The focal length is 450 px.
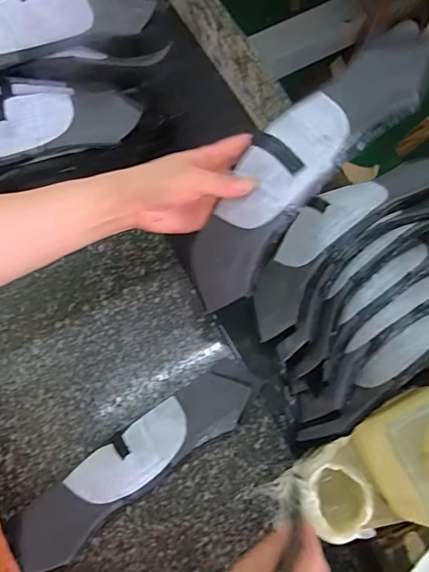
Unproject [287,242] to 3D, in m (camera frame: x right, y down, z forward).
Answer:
(0.082, -0.049, 0.518)

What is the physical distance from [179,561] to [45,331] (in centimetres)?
30.6

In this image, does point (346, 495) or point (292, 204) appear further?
point (346, 495)

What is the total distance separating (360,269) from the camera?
474mm

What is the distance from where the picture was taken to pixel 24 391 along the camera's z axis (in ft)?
1.774

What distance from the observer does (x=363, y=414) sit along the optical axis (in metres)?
0.512

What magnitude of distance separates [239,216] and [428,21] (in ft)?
4.030

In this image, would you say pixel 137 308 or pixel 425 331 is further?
pixel 137 308

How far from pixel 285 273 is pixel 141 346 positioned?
0.649 ft

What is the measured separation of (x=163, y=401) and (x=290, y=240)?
9.43 inches

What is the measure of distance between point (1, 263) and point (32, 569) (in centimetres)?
33.9

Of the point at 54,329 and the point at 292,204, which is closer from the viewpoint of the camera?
the point at 292,204

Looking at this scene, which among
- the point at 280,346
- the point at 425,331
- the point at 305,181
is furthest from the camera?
the point at 280,346

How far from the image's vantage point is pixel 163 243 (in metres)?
0.596

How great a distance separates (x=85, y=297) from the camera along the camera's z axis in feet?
1.883

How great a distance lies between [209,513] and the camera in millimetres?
512

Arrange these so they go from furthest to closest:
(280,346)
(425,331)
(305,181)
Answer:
1. (280,346)
2. (425,331)
3. (305,181)

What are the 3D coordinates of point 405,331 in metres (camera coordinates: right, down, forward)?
(0.200, 0.047, 0.481)

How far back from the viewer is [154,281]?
58.1 cm

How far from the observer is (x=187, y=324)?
0.568 metres

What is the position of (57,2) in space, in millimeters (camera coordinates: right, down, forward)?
(-180, -325, 511)

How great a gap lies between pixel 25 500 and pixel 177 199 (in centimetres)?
38.2

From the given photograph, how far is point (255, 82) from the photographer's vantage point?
0.598 m
